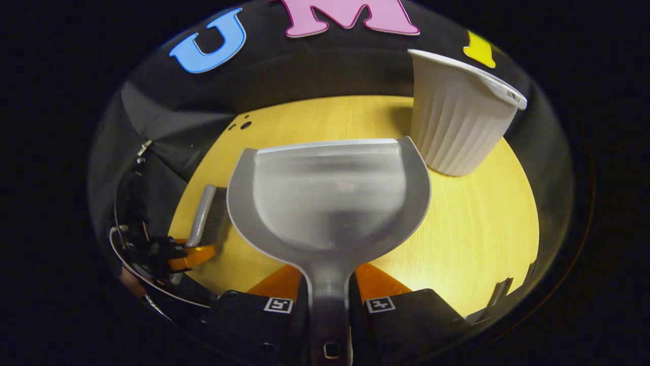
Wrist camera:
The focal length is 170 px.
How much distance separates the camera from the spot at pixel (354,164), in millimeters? 179 mm
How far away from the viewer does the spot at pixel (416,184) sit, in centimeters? 15.1 cm
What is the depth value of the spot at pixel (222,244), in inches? 10.8 in
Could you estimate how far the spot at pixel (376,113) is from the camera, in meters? 0.401 m
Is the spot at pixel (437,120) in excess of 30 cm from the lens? no
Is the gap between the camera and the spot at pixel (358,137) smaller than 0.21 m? no
